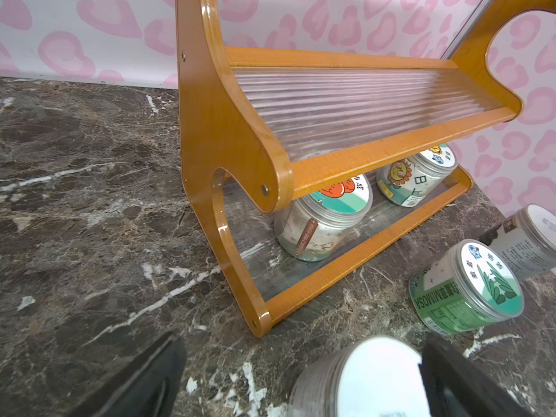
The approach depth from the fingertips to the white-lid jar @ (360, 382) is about 1.1 in.
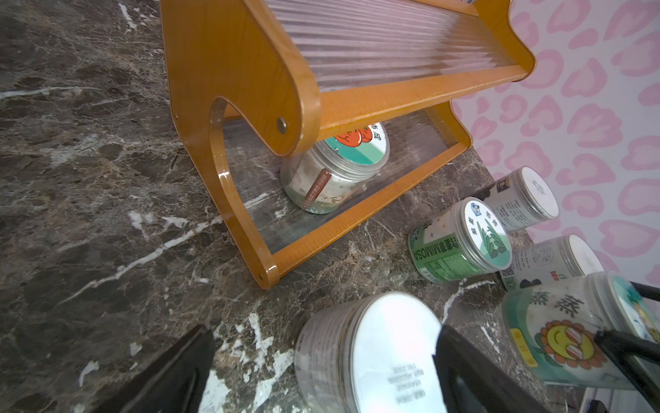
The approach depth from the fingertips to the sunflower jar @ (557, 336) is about 2.8 in.
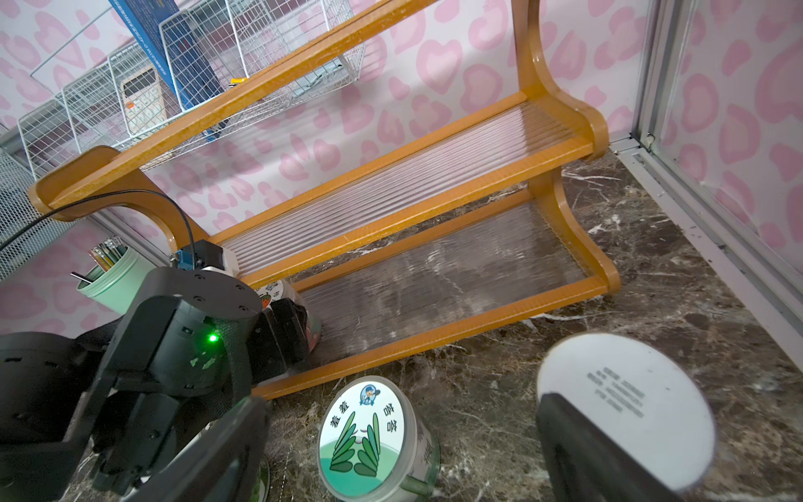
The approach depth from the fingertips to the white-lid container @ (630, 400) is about 2.0 in.
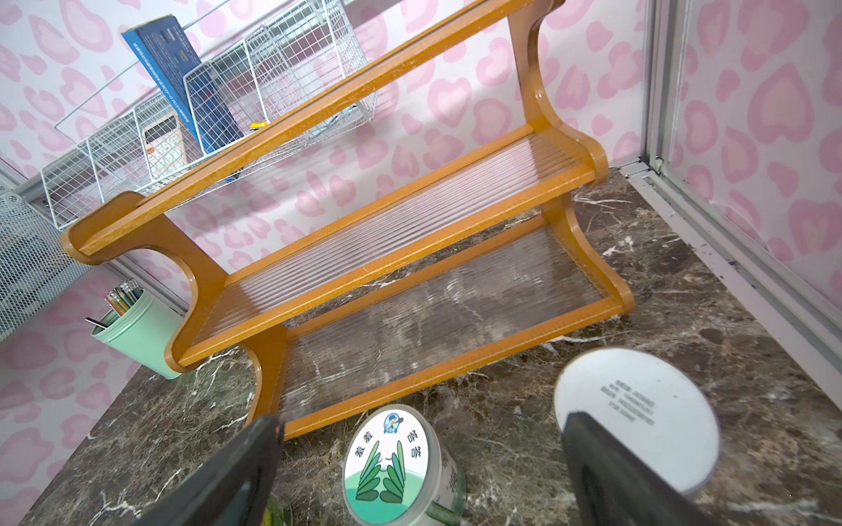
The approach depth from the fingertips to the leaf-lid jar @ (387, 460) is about 3.4 in.
